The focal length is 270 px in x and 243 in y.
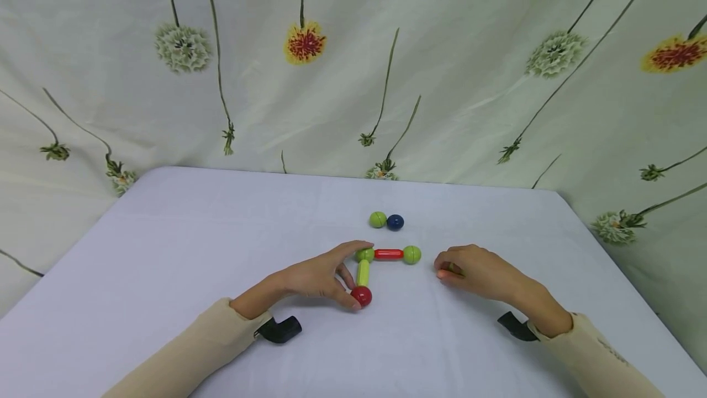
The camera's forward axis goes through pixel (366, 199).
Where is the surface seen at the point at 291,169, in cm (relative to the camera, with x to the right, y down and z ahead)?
(-18.1, -8.0, 64.0)

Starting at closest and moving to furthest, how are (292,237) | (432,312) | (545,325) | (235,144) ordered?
(545,325)
(432,312)
(292,237)
(235,144)

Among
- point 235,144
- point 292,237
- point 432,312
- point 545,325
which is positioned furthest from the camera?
point 235,144

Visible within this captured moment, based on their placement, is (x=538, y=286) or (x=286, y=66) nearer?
(x=538, y=286)

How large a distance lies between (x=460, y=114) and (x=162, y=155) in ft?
2.174

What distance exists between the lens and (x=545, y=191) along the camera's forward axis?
0.676m

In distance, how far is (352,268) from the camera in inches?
18.15

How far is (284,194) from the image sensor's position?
59.0 centimetres

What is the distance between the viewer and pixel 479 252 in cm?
40.7

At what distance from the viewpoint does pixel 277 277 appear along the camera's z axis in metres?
0.350

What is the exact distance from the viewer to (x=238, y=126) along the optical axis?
56.3 centimetres

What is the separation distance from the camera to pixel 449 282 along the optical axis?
45.8 cm

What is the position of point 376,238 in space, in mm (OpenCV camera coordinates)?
(18, 86, 529)

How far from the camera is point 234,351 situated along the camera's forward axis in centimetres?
32.3

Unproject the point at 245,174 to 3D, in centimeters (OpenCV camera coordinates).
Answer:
(-29.2, -6.7, 64.0)

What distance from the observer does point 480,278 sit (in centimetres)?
37.7

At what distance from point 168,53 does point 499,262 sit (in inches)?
24.07

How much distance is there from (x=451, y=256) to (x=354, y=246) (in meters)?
0.159

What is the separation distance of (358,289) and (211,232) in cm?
30.0

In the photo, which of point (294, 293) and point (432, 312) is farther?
point (432, 312)

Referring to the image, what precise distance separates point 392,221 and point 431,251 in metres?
0.099

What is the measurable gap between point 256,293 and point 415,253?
0.871ft
